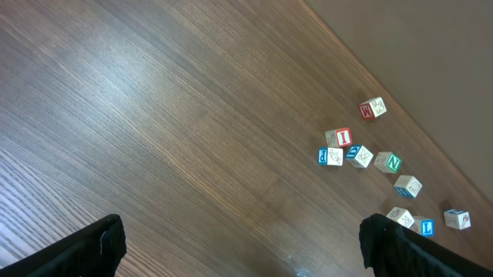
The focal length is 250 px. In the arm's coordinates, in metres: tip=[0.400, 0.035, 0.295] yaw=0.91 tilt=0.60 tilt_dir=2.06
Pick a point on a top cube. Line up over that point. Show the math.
Top cube: pixel (372, 108)
Where the gripper would land: (193, 176)
Gap right in the picture ≈ 0.317 m
Gap up in the picture ≈ 0.125 m
Picture right, in the arm's axes = (cos(yaw), sin(yaw)) = (cos(0.91), sin(0.91)) = (0.614, 0.790)
Picture up, in the arm's axes = (-sin(yaw), cos(yaw)) = (-0.790, 0.614)
Move = gap right * picture right + gap up * picture up = 0.317 * (0.614, 0.790) + 0.125 * (-0.790, 0.614) = (0.096, 0.327) m
New position = tip + move = (0.400, 0.035) + (0.096, 0.327) = (0.496, 0.362) m
Length of the move = sqrt(0.096^2 + 0.327^2) = 0.341 m
Already lined up (within 0.02 m)? 0.341 >= 0.02, so no
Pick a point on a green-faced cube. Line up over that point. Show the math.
Green-faced cube: pixel (387, 161)
Where the gripper would land: (193, 176)
Gap right in the picture ≈ 0.350 m
Gap up in the picture ≈ 0.026 m
Picture right, in the arm's axes = (cos(yaw), sin(yaw)) = (cos(0.91), sin(0.91)) = (0.614, 0.790)
Picture up, in the arm's axes = (-sin(yaw), cos(yaw)) = (-0.790, 0.614)
Move = gap right * picture right + gap up * picture up = 0.350 * (0.614, 0.790) + 0.026 * (-0.790, 0.614) = (0.194, 0.292) m
New position = tip + move = (0.400, 0.035) + (0.194, 0.292) = (0.594, 0.327) m
Length of the move = sqrt(0.194^2 + 0.292^2) = 0.351 m
Already lined up (within 0.02 m)? 0.351 >= 0.02, so no
